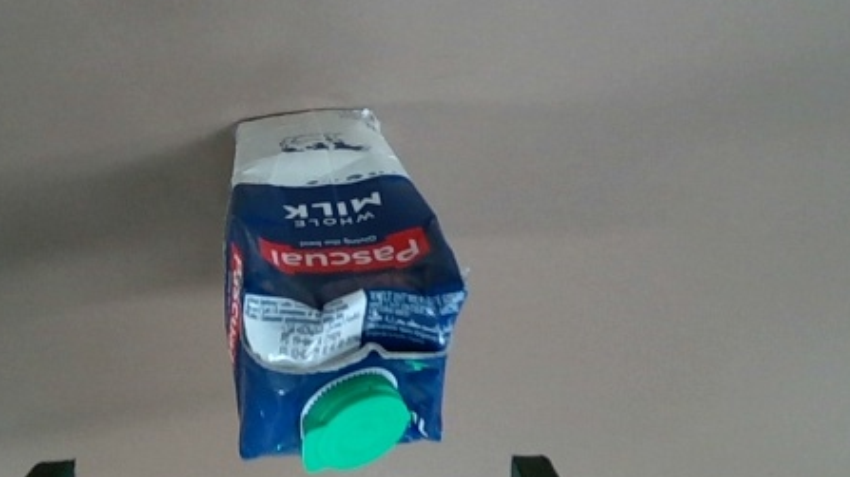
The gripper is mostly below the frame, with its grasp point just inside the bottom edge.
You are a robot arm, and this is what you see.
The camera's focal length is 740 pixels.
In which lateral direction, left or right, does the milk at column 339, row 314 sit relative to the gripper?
right
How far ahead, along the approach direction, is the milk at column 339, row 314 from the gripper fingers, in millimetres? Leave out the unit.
43
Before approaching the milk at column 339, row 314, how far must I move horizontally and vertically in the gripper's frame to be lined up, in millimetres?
10 to the right and 24 up
